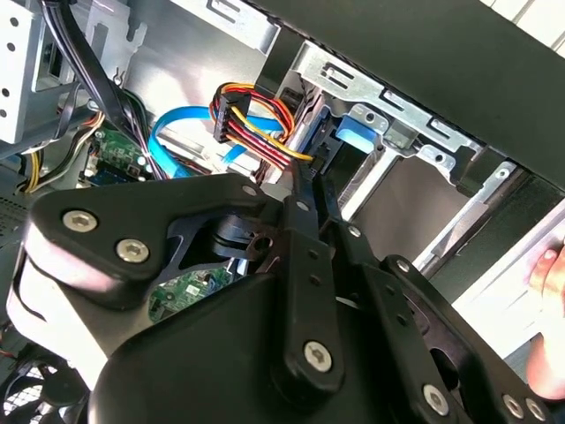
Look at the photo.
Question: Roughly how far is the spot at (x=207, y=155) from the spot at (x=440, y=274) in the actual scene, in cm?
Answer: about 19 cm

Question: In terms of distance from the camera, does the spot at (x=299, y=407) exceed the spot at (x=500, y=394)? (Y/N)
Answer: N

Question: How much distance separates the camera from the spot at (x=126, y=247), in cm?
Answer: about 7 cm

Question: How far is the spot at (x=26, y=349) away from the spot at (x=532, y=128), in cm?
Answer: about 44 cm

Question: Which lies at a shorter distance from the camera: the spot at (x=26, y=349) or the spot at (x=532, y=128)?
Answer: the spot at (x=532, y=128)

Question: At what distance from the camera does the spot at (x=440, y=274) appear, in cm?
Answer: about 16 cm

